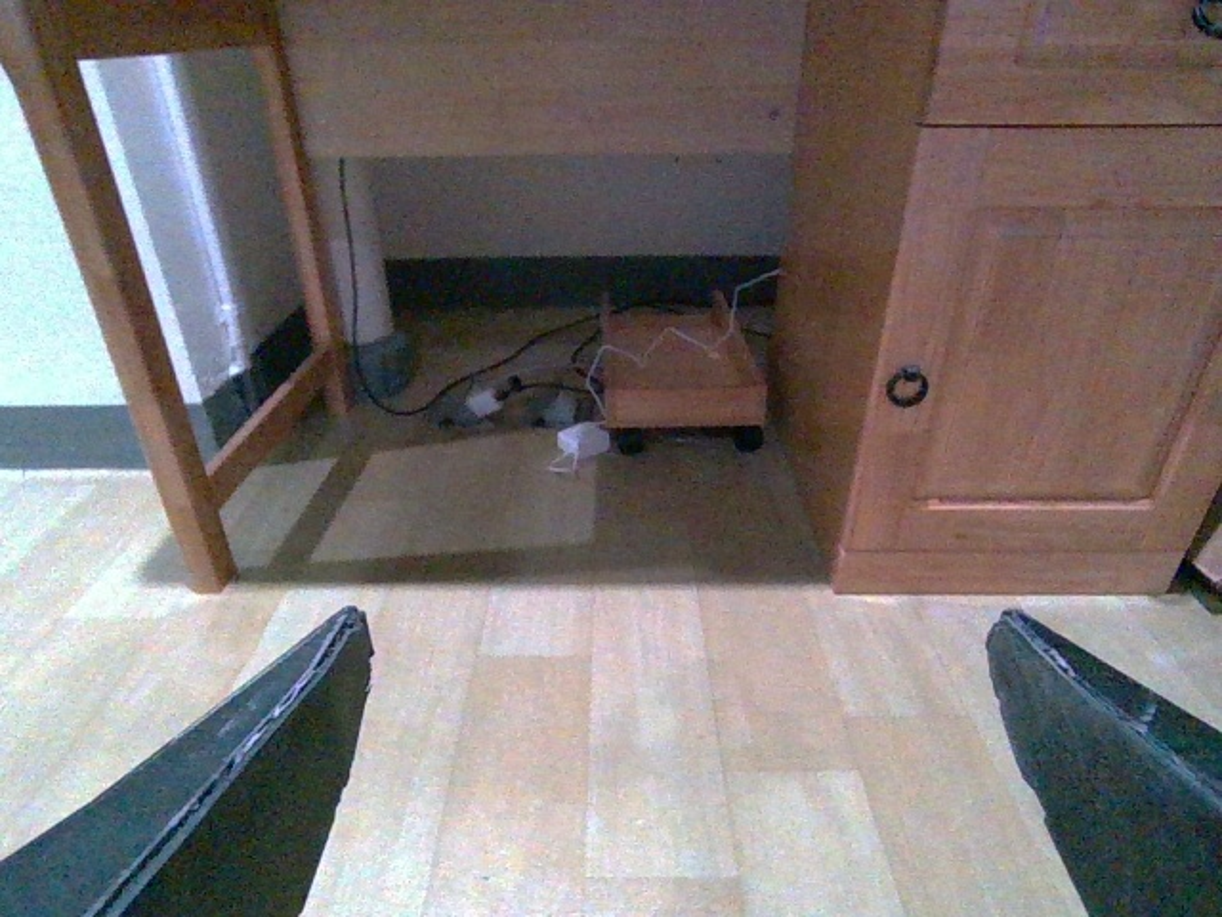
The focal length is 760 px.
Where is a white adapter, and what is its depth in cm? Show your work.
Location: (583, 440)
Edges: (561, 448), (606, 433)
Size in pixels = sqrt((606 - 561)**2 + (448 - 433)**2) = 47 px
Real size ~ 7.9 cm
Depth = focal length * real size / size in pixels = 760 * 7.9 / 47 = 127.7 cm
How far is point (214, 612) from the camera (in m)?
0.90
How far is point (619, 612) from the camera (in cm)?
91.2
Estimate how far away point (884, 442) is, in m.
0.82
